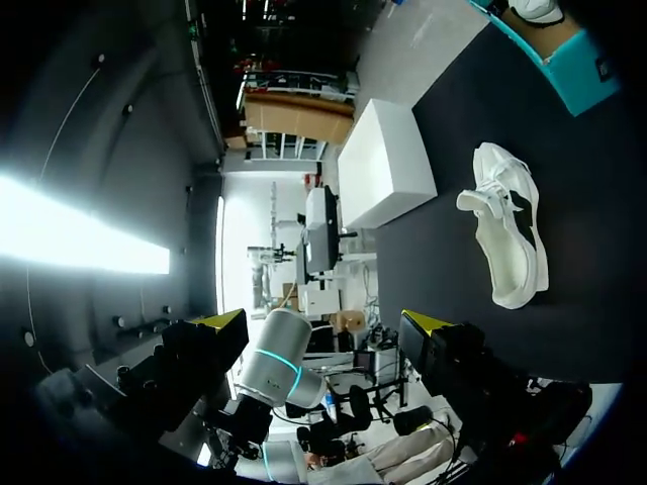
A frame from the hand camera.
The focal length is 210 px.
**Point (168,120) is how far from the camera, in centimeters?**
254

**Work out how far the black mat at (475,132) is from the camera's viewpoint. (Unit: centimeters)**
34

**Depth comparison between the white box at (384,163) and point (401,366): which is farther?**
point (401,366)

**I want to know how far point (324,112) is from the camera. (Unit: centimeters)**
292

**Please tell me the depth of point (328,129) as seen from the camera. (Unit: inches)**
129

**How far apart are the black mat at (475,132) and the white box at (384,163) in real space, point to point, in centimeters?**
24

